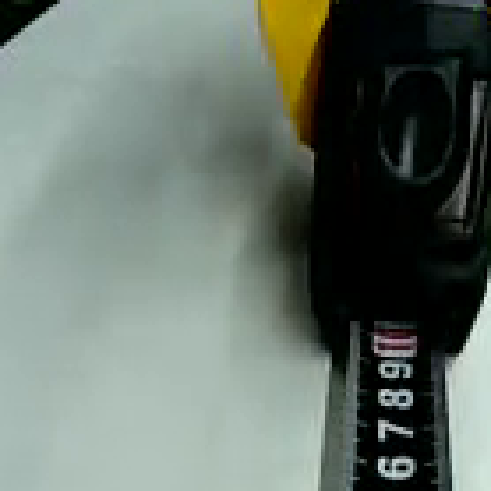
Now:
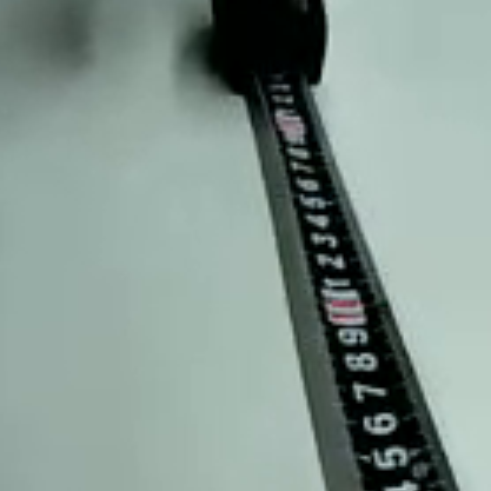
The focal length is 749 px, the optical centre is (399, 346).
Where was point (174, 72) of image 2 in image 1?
[245, 271]
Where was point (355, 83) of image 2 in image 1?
out of view
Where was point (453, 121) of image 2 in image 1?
out of view
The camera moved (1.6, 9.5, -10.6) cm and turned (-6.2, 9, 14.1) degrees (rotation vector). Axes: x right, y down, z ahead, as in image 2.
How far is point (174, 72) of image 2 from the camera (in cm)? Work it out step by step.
Match in image 1: (245, 271)
Lens distortion: too large to triangulate
Depth by eye ≈ 31.3 cm
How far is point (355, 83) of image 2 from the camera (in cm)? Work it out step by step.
Match in image 1: out of view, so can't triangulate
Depth by eye ≈ 30.4 cm
